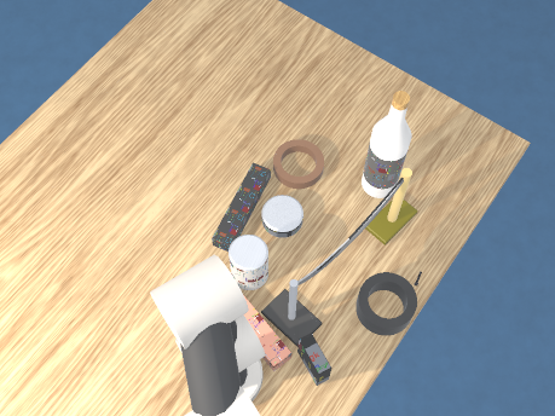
Q: How far away from the viewer does the bottle at 387,149 sit? Tell me briefly.
A: 4.4 feet from the camera.
Q: Distance of the spot at 348,265 relative to the box at 241,207? Tell me briefly.
A: Estimated: 0.8 feet.
Q: Looking at this photo, what's the depth of the can at 249,261? Tell me briefly.
A: 4.4 feet or so.
Q: Compute the norm of the vector from the can at 249,261 to the bottle at 387,149. Tell me briefly.
A: approx 1.1 feet
Q: For my depth test, please say which of the spot at 358,155 and the spot at 327,263 is the farther object. Tell me briefly.
A: The spot at 358,155, I'd say.
